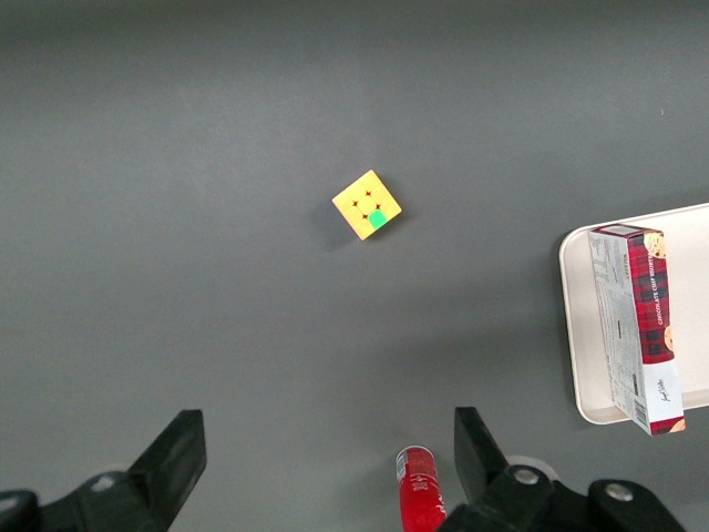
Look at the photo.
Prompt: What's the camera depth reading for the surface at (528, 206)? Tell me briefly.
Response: Looks like 52.8cm.

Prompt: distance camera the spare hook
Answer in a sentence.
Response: This image doesn't seem to have a spare hook in it.

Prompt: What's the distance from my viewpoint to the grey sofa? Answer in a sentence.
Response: This image doesn't seem to have a grey sofa in it.

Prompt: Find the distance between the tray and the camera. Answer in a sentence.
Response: It's 55.3cm away.

